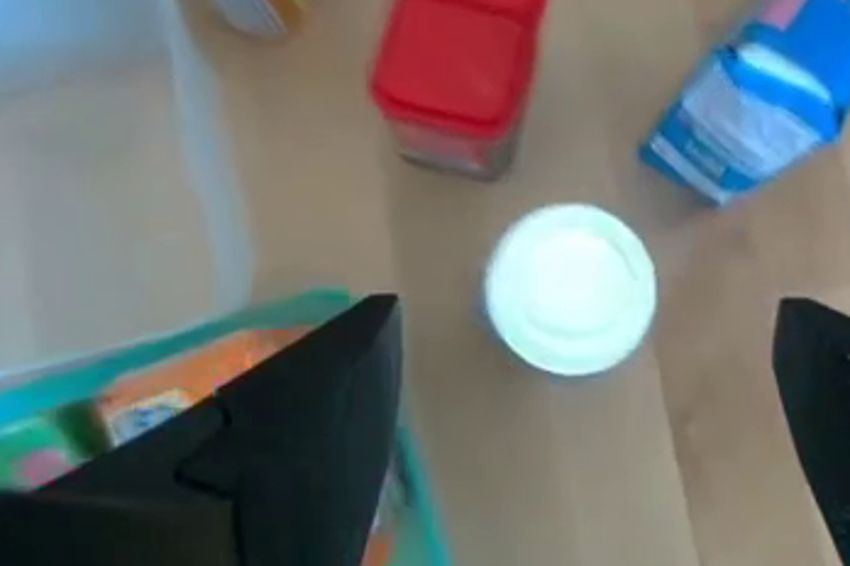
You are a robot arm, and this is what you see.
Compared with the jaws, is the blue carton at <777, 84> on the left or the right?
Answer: Measured against the claw, the blue carton at <777, 84> lies right.
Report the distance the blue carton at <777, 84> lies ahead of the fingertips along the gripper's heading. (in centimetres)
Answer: Counting only the direction the gripper points, the blue carton at <777, 84> is ahead of the jaw tips by 10.5 centimetres.
